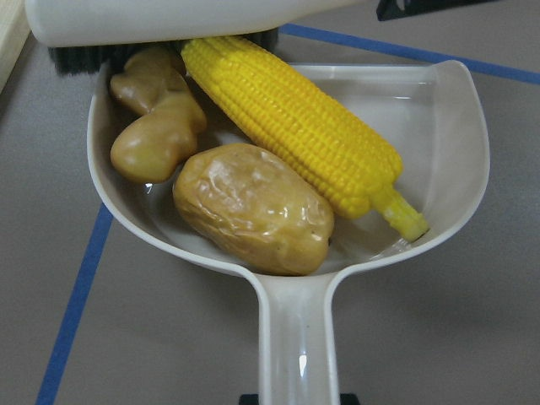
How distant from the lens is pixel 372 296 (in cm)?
23.9

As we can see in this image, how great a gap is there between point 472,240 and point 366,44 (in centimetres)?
15.8

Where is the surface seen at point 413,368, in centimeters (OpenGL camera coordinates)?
(8.3, -9.5, -22.7)

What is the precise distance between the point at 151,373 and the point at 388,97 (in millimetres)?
231

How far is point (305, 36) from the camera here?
0.958 ft

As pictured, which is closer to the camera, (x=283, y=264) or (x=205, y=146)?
(x=283, y=264)

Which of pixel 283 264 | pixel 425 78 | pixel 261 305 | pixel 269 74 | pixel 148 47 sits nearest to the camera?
pixel 261 305

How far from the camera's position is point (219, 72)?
0.223 meters

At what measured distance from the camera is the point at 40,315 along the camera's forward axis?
0.230m

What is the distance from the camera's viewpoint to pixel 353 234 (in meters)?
0.231

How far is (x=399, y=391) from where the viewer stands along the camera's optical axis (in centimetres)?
22.4

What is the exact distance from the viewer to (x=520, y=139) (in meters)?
0.272

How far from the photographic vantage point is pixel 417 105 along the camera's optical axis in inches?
10.58

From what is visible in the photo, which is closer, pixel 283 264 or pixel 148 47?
pixel 283 264

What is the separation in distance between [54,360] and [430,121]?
276mm

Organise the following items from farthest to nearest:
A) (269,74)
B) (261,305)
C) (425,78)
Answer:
(425,78) → (269,74) → (261,305)

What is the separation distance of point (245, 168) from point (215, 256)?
5.5 centimetres

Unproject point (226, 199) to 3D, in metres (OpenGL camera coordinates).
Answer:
(-0.022, 0.003, -0.198)

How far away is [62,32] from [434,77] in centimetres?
23.1

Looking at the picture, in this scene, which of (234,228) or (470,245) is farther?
(470,245)

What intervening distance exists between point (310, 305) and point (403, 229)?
93 millimetres

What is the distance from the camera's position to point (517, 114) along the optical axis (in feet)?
0.910

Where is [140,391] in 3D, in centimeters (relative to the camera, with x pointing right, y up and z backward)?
(-7.3, -10.5, -22.0)
